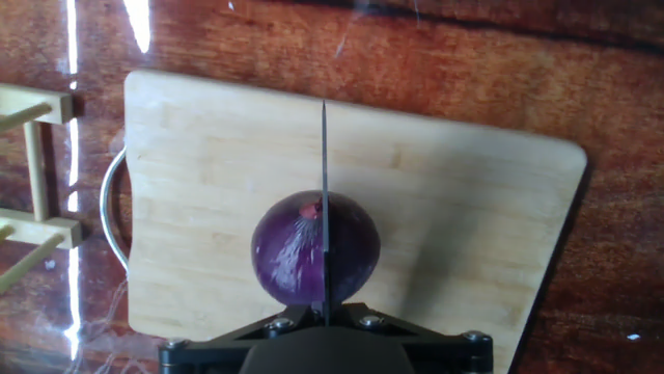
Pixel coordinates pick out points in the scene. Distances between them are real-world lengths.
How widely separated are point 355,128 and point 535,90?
0.130 metres

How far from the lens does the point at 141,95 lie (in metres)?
0.342

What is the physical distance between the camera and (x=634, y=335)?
0.401 metres

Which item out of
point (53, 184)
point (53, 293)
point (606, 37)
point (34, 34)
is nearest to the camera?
point (606, 37)

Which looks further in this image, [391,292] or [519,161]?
[391,292]

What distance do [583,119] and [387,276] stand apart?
0.187 m

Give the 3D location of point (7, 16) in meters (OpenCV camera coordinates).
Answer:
(-0.243, -0.123, 0.347)

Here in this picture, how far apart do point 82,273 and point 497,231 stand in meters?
0.363

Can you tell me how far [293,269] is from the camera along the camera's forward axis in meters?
0.235

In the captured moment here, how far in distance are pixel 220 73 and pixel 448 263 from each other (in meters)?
0.228

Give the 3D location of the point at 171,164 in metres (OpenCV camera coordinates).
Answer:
(-0.125, -0.014, 0.360)

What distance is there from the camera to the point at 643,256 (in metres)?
0.373

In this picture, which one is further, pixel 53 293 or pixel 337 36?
pixel 53 293

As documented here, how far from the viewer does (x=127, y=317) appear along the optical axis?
442 millimetres

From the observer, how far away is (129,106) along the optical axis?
0.346m

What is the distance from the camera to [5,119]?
0.314 m

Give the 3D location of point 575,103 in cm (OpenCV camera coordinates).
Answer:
(17.0, -5.6, 33.4)

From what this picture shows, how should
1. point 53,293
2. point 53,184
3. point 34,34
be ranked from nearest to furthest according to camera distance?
point 34,34 → point 53,184 → point 53,293

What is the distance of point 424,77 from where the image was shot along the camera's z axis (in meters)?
0.337

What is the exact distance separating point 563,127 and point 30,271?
471 millimetres

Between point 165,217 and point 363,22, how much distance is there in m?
0.216

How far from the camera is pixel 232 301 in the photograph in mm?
404

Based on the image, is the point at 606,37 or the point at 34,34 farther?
the point at 34,34
